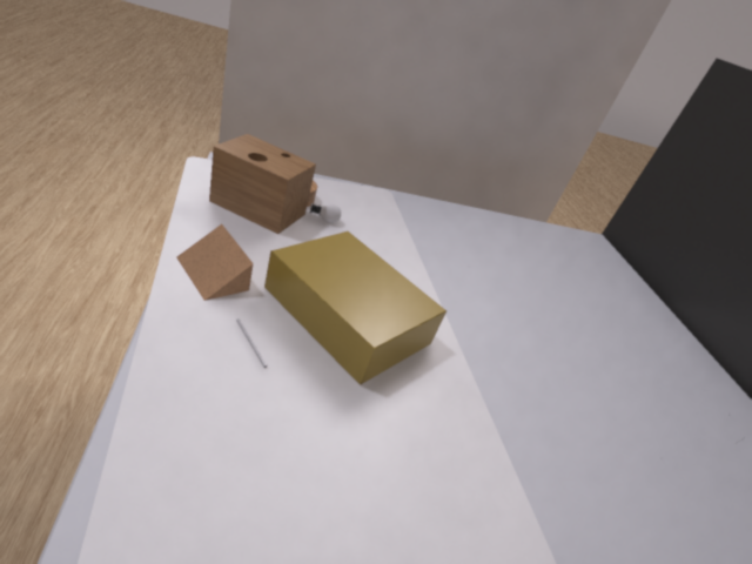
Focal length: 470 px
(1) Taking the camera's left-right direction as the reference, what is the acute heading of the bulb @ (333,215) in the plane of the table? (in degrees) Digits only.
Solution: 1
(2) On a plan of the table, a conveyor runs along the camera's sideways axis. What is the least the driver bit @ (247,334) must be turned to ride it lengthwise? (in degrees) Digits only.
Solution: 55
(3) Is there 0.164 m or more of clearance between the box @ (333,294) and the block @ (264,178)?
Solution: no
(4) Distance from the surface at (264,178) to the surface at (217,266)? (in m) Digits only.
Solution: 0.130
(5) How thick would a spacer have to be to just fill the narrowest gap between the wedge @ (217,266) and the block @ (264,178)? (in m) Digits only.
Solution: 0.075
